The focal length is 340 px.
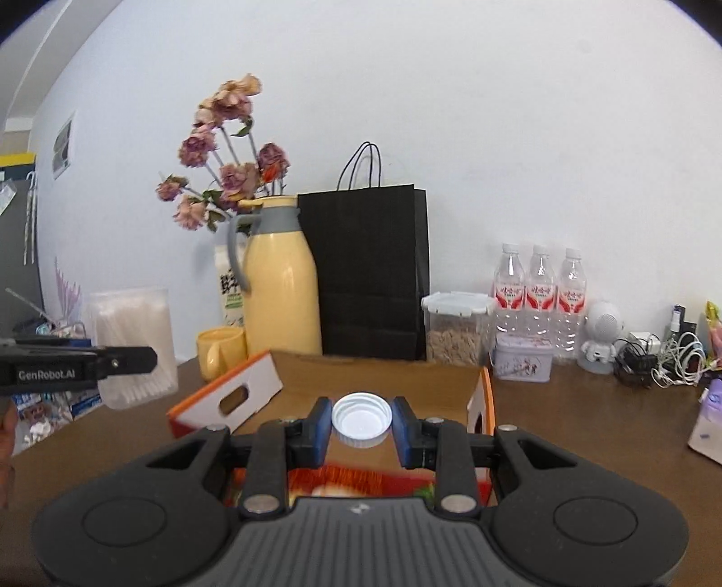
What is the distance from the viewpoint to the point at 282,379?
0.524 m

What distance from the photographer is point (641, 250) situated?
493 mm

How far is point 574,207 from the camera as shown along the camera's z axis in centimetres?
53.2

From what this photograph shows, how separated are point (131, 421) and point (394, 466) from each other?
1.322ft

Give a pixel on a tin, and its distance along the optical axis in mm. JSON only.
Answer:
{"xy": [523, 364], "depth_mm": 524}

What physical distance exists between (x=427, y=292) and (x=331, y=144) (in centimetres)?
39.5

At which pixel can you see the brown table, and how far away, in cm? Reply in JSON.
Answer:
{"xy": [564, 420], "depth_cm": 40.2}

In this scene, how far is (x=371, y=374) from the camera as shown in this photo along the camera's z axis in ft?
1.557

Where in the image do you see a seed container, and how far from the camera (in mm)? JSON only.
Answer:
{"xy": [453, 328], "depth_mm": 559}

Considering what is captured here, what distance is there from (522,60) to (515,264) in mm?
446

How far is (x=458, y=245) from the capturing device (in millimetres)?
646

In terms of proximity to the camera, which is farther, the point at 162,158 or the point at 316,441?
the point at 162,158

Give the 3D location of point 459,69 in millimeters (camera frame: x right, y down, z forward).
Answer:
(203, -532, 525)

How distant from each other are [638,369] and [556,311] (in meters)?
0.215

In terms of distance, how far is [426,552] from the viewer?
0.044 metres

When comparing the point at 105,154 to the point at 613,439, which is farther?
the point at 105,154

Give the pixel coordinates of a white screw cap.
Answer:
(361, 419)

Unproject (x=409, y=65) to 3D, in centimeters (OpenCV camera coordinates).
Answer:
(10.3, -55.9, 55.8)

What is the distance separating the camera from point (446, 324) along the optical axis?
1.855 feet

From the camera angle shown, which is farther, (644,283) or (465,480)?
(644,283)

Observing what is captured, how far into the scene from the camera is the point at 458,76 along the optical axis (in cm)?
53.3
